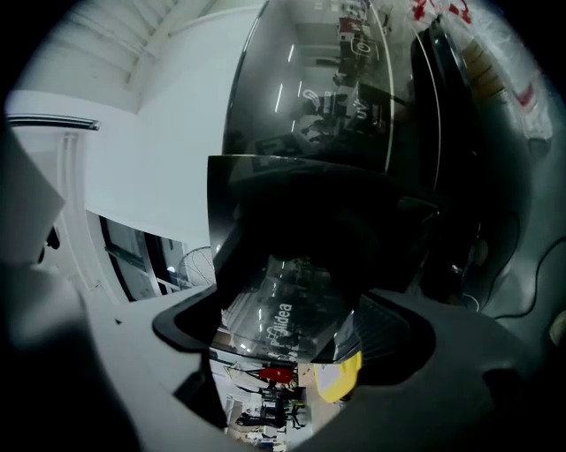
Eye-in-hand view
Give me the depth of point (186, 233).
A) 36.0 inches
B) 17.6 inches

A

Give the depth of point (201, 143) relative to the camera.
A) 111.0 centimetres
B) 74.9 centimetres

B

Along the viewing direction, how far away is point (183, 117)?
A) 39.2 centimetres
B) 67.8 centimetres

B

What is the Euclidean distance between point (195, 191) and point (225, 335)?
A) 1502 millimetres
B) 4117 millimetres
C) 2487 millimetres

C

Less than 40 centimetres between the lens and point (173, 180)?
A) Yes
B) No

B

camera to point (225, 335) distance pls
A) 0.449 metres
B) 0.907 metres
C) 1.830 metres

C

